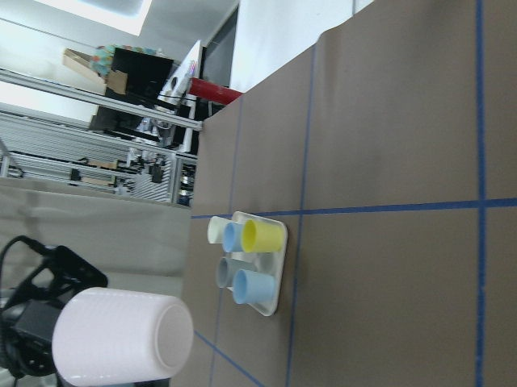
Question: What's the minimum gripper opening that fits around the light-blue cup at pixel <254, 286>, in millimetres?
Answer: ~66 millimetres

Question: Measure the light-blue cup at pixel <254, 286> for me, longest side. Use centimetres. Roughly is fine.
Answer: ~10 centimetres

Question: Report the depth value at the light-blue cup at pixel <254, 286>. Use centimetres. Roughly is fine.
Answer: ~81 centimetres

